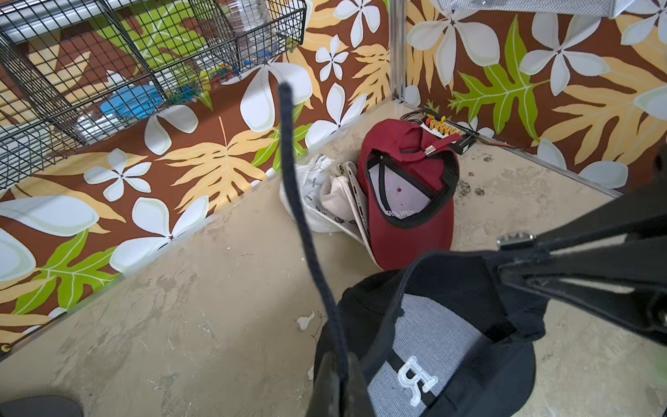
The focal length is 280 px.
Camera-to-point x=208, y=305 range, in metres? about 0.50 m
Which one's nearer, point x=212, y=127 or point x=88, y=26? point x=88, y=26
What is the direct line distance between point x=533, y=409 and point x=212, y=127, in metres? about 0.68 m
